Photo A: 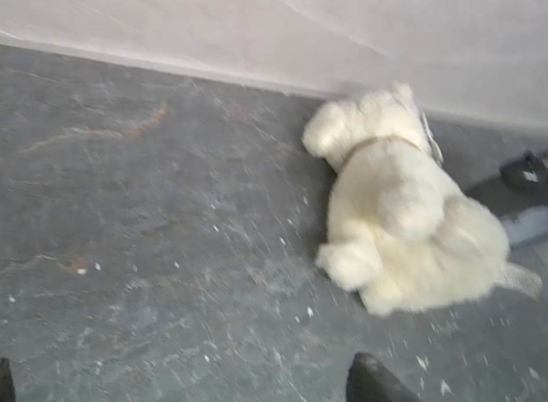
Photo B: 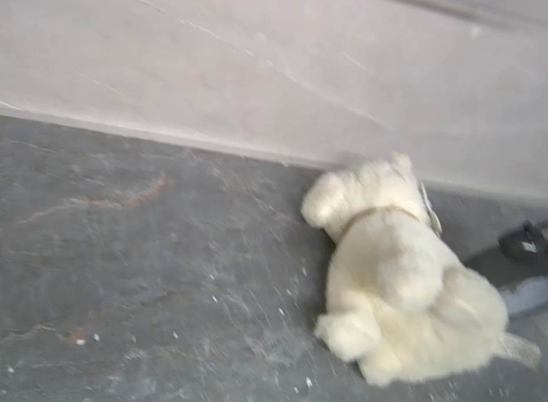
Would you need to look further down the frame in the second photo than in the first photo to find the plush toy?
yes
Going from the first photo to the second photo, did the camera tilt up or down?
up
